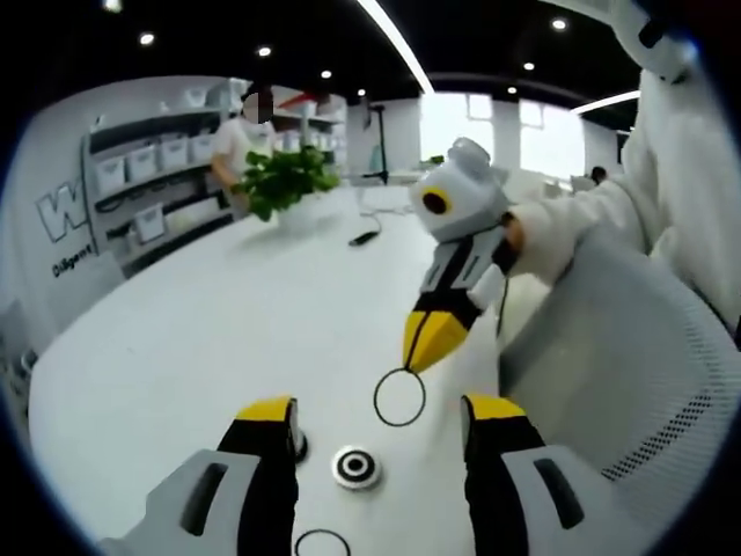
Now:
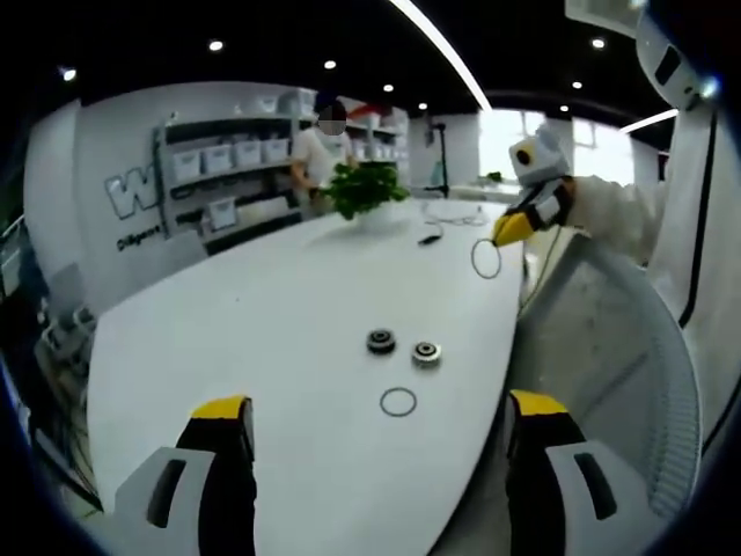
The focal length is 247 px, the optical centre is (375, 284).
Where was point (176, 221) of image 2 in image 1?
[106, 238]
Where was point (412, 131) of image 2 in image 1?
[351, 118]
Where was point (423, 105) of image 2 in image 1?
[362, 92]
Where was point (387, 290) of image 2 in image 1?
[301, 327]
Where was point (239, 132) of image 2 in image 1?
[167, 131]
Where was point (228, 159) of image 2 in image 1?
[153, 162]
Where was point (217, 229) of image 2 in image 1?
[145, 242]
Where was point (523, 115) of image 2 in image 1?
[468, 98]
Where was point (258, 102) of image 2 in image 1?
[186, 97]
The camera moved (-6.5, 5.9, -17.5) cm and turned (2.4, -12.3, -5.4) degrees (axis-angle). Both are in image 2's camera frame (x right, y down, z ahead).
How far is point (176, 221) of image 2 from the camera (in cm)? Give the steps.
Same point in image 1: (106, 238)
Lens distortion: too large to triangulate
Depth ≈ 188.6 cm
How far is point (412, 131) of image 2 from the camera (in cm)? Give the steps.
Same point in image 1: (351, 118)
Lens distortion: too large to triangulate
Depth ≈ 482.2 cm
